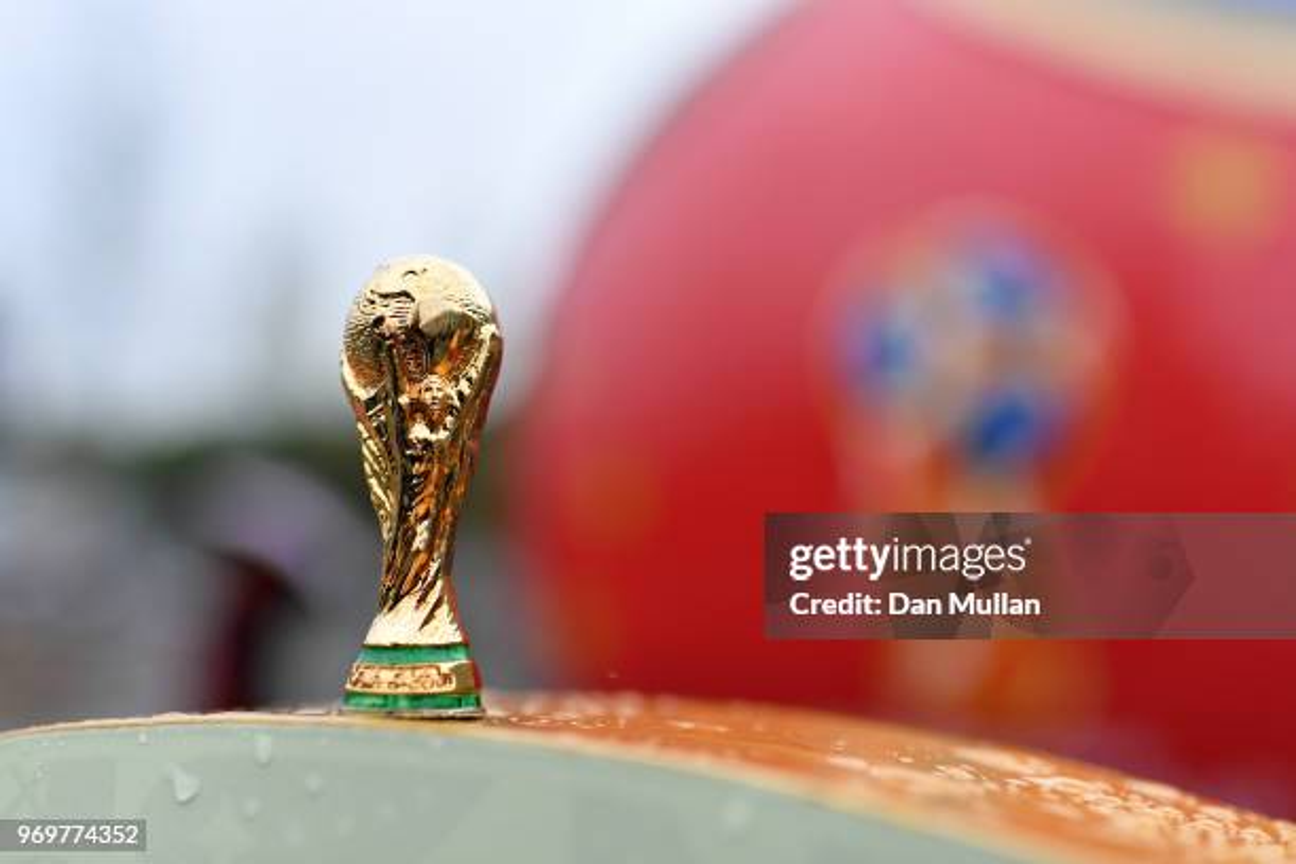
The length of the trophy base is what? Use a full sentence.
The real-world length of the trophy base comes to approximately 0.020 m.
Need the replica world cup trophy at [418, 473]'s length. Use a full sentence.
From one end to the other, the replica world cup trophy at [418, 473] is roughly 0.072 m.
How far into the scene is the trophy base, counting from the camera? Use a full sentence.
The z-distance from the camera to the trophy base is 0.366 m.
